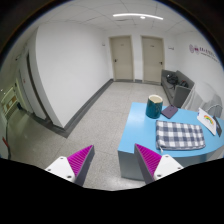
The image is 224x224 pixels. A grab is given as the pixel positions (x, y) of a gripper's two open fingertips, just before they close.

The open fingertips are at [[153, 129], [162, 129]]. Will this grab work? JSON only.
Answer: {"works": true}

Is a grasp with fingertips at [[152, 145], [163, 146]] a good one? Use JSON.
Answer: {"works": false, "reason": "slips"}

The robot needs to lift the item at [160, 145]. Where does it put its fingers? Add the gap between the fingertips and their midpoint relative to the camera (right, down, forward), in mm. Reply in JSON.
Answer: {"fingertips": [[153, 133], [162, 134]], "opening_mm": 49, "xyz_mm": [234, 113, 394]}

